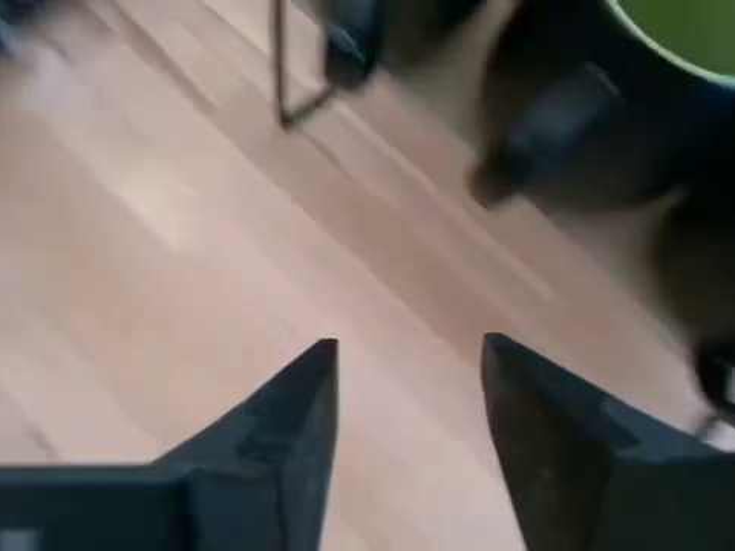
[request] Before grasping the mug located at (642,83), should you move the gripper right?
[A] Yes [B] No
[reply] A
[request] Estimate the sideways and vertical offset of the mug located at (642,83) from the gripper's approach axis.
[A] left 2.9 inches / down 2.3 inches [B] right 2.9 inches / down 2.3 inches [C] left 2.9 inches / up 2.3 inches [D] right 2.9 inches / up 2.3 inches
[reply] D
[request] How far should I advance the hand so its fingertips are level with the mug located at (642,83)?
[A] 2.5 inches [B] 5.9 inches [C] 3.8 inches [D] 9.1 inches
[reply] A
